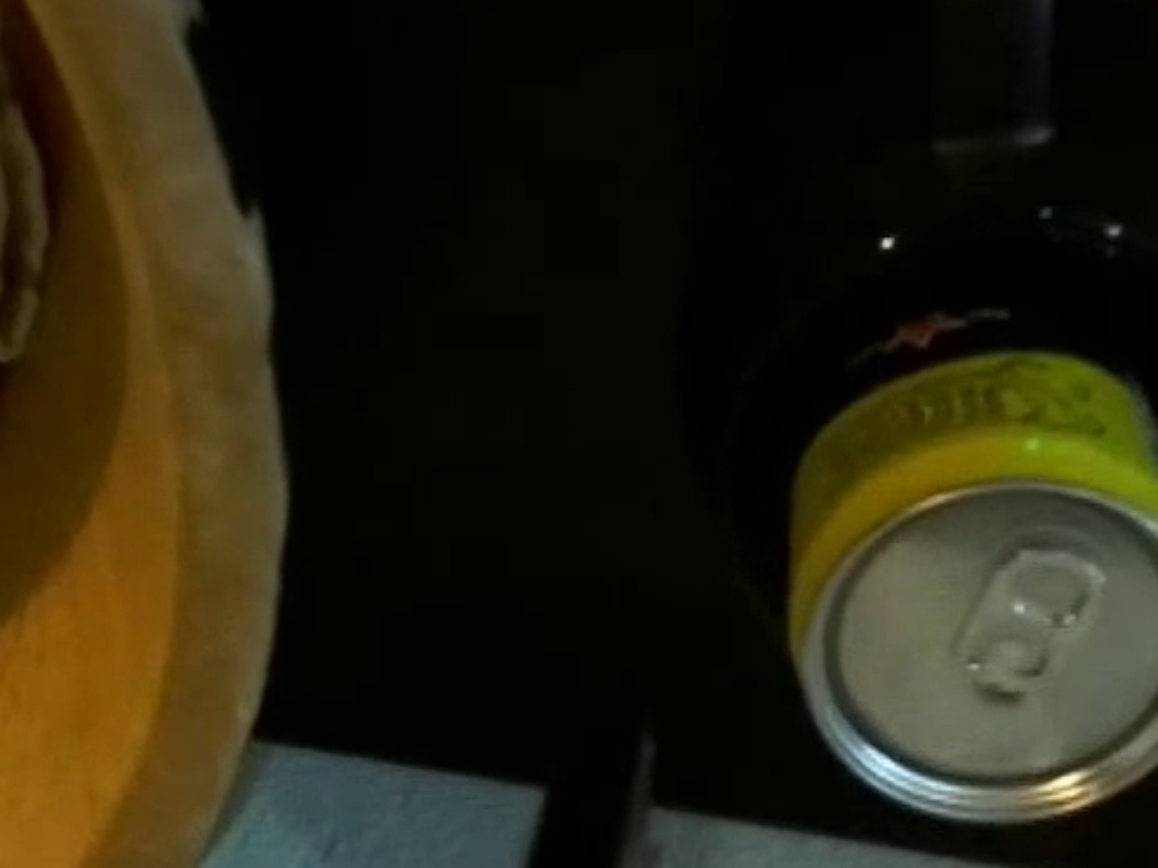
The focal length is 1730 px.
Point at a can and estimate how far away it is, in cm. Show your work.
Position in the image: (1006, 575)
Opposite edges: (954, 361), (1046, 817)
Size in pixels = sqrt((1046 - 954)**2 + (817 - 361)**2) = 465 px
Actual size ~ 6.4 cm
Distance = focal length * actual size / size in pixels = 1730 * 6.4 / 465 = 23.8 cm
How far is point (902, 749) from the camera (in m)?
0.23
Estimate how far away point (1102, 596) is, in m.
0.22
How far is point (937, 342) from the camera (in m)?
0.24
